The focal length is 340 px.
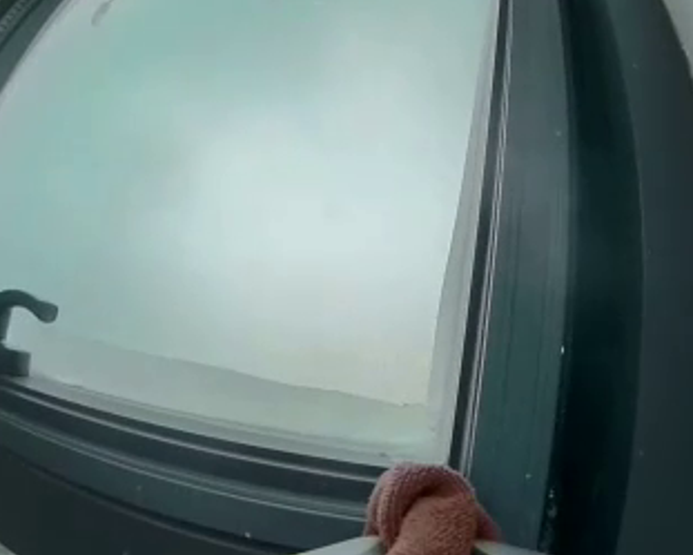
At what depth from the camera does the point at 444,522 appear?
0.234 ft

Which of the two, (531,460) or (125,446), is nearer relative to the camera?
(531,460)

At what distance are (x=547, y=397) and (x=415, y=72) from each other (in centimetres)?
29.0

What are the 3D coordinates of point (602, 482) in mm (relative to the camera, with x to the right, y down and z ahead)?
(83, 64, 74)

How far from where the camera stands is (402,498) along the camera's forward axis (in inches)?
3.13

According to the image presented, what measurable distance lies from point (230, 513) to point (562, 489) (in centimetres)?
13.1

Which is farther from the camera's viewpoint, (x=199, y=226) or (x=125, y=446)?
(x=199, y=226)

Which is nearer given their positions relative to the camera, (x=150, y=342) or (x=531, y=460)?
(x=531, y=460)

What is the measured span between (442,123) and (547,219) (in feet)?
0.553

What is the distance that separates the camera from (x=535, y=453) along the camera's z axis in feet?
0.306

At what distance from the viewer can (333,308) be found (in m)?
0.225

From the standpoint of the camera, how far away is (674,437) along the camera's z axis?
65 mm

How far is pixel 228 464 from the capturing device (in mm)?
140

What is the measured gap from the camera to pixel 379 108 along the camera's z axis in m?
0.276

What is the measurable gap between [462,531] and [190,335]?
221mm

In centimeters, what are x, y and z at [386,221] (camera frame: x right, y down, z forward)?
(2.7, -3.9, 24.0)

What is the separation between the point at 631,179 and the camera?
106mm

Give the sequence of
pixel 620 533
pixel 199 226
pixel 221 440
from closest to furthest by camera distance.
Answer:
pixel 620 533
pixel 221 440
pixel 199 226

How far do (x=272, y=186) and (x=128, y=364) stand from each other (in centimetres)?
17.0

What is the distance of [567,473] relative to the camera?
0.087 m

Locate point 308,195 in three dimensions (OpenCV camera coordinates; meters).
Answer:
(-0.028, -0.060, 0.257)

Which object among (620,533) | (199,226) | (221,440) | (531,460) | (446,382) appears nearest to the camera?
(620,533)

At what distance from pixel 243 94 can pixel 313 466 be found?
12.19 inches
